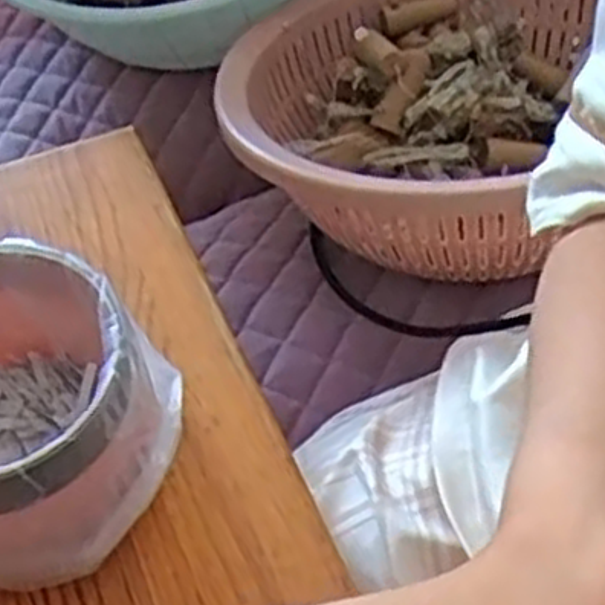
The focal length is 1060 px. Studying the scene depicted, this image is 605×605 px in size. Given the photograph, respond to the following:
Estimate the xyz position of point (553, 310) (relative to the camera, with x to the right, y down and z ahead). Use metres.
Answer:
(0.076, 0.003, 0.328)

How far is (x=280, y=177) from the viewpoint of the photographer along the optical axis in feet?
1.853

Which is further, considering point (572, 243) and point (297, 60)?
point (297, 60)

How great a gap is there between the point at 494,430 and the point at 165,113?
41.5 cm

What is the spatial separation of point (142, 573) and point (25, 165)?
10.53 inches

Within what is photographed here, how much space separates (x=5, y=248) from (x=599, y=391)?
0.264 metres

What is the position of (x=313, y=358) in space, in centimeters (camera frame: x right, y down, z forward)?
(0.7, 3.2, 62.1)

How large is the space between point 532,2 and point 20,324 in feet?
1.400

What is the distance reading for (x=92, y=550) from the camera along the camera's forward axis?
42.4cm

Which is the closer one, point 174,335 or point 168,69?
point 174,335

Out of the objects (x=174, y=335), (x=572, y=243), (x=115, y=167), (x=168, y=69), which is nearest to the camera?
(x=572, y=243)

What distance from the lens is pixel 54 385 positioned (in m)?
0.471

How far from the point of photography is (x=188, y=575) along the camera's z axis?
17.25 inches

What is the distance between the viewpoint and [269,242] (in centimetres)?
68.9

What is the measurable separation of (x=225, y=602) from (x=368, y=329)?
23.6 centimetres

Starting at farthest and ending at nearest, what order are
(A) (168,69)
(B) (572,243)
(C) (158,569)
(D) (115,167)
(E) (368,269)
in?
1. (A) (168,69)
2. (E) (368,269)
3. (D) (115,167)
4. (C) (158,569)
5. (B) (572,243)

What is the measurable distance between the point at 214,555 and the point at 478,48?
379 mm

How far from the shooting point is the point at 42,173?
0.599 metres

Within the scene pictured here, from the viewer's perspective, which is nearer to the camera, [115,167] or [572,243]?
[572,243]

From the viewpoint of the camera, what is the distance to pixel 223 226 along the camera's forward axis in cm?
71.3

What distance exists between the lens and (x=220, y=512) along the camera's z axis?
45.5 cm

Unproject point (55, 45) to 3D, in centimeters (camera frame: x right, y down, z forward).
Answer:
(-19.2, -20.1, 81.7)

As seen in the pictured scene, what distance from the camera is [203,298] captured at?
53.7cm
